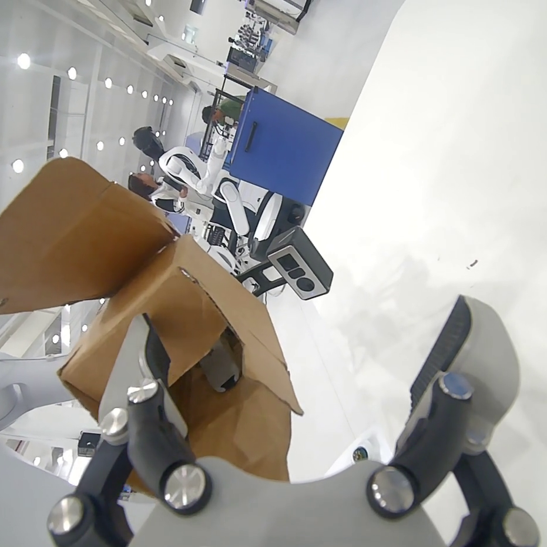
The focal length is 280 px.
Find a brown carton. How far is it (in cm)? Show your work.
Location: (74, 238)
Endpoints: (6, 208), (287, 451)
Apparent span = √((287 - 6)² + (451 - 208)²) = 371 px
Real span ≈ 15.9 cm
Distance from the camera = focal length · real span / apparent span = 280 · 15.9 / 371 = 12.0 cm
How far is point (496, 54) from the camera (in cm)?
30.5
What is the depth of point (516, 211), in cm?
24.9
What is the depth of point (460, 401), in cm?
6.8
